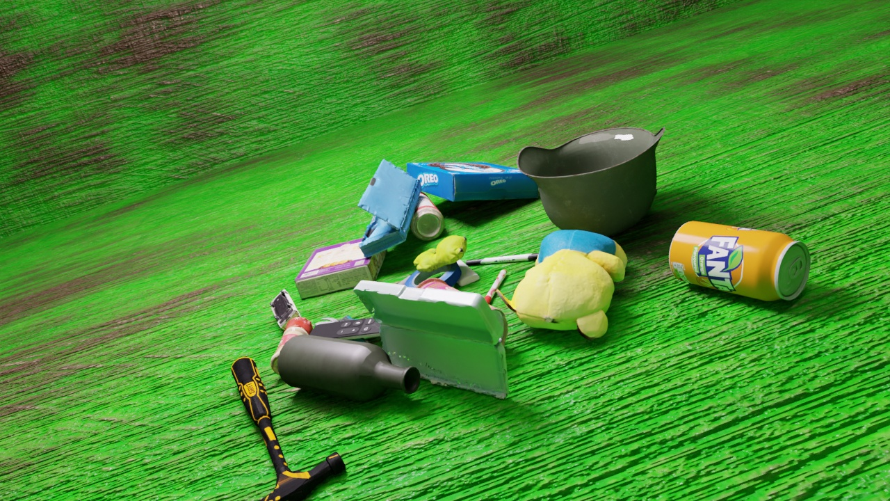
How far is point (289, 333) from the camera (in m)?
0.92
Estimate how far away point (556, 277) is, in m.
0.81
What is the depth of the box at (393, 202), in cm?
119.5
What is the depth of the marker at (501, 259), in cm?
104.1
